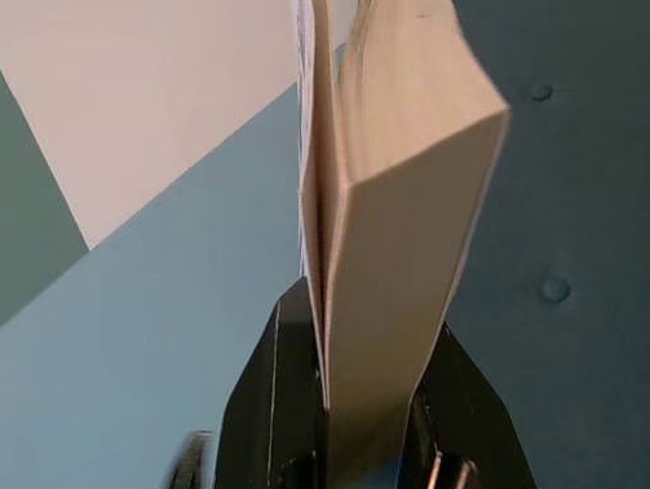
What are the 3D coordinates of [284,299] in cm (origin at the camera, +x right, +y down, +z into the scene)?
(-0.6, 0.9, 8.3)

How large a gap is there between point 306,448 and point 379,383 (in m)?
0.012

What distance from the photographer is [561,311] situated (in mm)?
448

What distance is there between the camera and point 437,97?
0.064 metres

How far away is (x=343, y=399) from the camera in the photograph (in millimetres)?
67

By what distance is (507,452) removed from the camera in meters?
0.066

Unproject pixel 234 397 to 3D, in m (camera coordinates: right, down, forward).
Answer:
(-0.012, 0.020, 0.069)

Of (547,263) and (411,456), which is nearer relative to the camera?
(411,456)

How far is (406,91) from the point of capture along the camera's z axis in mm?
66

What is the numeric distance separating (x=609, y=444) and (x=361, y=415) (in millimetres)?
411

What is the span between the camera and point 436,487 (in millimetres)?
67

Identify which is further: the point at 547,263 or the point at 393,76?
the point at 547,263

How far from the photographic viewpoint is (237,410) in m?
0.067

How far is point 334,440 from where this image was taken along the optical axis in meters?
0.070

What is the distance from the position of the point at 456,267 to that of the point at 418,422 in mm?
23

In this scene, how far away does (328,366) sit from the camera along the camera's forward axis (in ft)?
0.211

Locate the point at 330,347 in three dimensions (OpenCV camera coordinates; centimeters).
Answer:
(0.0, 1.2, 6.3)

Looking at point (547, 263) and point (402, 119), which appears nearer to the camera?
point (402, 119)

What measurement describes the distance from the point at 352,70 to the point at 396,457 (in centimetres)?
5.4
